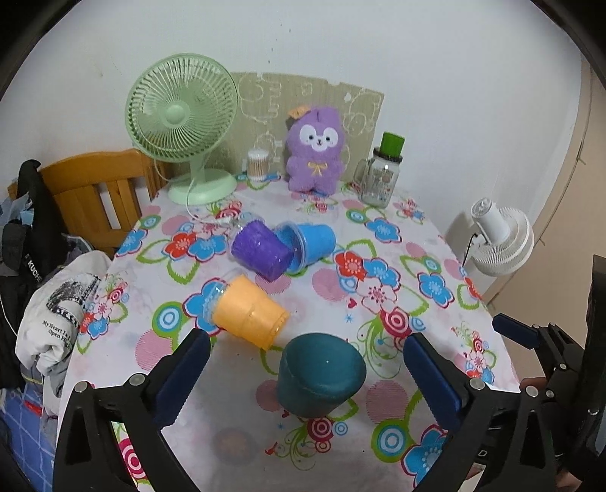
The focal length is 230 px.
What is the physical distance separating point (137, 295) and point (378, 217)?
0.508m

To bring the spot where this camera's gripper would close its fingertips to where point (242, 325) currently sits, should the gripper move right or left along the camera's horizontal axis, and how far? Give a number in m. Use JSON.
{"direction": "left", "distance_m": 0.065}

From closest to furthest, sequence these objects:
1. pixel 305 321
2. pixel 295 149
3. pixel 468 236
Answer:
pixel 305 321 < pixel 295 149 < pixel 468 236

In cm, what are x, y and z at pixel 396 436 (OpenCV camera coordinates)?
(10.3, 19.5, 19.6)

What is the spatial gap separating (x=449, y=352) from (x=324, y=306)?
0.206 meters

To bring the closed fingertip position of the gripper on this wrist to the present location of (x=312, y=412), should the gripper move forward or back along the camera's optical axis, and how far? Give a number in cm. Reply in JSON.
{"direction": "forward", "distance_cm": 4.5}

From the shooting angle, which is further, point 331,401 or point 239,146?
point 239,146

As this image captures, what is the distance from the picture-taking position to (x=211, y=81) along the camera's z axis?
27.3 centimetres

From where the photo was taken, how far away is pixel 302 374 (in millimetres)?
145

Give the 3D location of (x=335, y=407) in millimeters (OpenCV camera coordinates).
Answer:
(24, 114, 159)

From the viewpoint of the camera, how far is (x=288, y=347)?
0.160 meters

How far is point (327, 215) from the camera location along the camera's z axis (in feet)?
1.600

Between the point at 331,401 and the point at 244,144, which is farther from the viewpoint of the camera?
the point at 244,144

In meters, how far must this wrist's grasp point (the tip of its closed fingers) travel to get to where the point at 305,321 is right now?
0.172

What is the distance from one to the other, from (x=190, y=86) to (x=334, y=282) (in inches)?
15.87

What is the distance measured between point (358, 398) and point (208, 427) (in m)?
0.169

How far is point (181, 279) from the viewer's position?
12.41 inches

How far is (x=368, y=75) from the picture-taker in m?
0.427

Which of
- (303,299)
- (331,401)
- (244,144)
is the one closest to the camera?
(331,401)

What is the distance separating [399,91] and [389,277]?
501mm

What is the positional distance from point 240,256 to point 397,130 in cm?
55.3

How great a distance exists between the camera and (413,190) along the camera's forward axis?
0.683 m

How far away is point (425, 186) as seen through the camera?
0.674 meters

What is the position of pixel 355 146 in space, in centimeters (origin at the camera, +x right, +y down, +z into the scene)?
(13.8, -32.4, 57.3)

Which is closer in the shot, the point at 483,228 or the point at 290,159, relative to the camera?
the point at 290,159

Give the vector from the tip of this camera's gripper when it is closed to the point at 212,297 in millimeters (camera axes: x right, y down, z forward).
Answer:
(-98, 1, 101)

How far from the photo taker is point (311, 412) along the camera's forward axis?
0.576 feet
